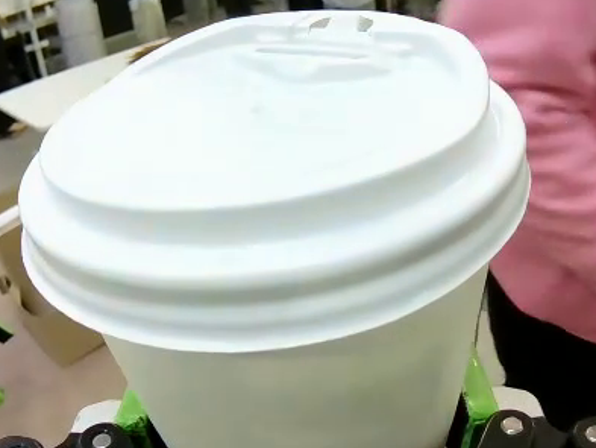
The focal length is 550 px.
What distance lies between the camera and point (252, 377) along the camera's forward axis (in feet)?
0.237

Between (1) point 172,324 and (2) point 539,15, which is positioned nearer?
(1) point 172,324

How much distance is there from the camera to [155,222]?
0.062 meters

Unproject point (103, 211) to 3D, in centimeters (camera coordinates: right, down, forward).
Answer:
(-2.3, -0.1, 6.4)

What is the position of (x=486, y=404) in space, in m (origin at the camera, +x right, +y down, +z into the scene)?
(0.039, 0.038, 0.107)

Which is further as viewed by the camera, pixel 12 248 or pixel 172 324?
pixel 12 248

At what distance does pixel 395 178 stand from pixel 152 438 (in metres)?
0.078

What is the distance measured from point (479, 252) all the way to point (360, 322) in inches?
0.74

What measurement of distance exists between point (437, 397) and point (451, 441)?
34 mm

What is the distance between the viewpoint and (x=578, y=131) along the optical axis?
362mm

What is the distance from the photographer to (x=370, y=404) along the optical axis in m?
0.080

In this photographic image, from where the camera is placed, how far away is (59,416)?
59.4 cm

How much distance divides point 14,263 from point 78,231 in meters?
0.678

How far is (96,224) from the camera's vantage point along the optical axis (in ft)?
0.213

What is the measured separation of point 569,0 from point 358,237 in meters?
0.360

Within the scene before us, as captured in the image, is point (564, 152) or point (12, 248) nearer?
point (564, 152)

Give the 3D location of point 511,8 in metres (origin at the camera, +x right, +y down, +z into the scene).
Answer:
(0.152, -0.150, 0.349)

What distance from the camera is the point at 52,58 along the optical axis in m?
4.539

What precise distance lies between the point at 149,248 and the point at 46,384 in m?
0.681

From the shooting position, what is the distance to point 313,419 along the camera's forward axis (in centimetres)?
8.0

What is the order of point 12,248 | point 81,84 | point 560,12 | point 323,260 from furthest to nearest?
point 81,84
point 12,248
point 560,12
point 323,260

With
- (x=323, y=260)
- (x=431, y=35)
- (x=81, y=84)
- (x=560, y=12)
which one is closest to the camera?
(x=323, y=260)

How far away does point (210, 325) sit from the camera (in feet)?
0.208
